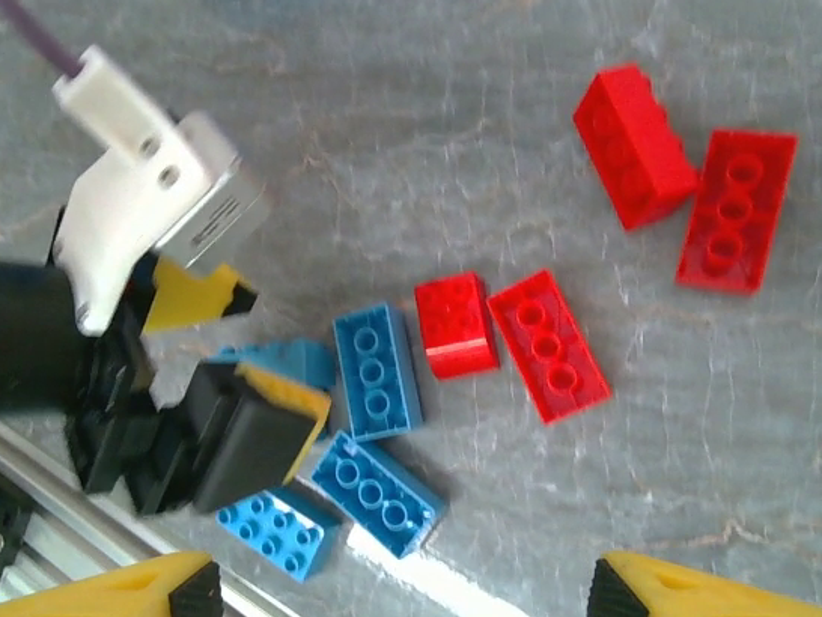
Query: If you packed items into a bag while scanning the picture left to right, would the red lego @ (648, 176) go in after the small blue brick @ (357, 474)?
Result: Yes
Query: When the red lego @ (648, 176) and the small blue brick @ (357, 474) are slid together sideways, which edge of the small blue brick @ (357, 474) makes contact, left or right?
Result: Right
